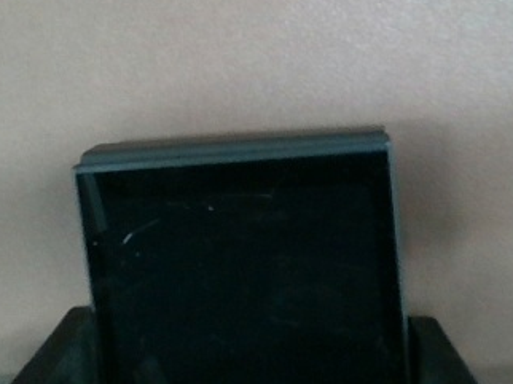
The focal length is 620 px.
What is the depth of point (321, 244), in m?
0.132
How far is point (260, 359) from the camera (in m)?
0.134
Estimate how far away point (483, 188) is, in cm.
14.4
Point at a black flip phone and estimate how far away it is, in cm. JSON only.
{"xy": [242, 255], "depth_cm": 13.3}
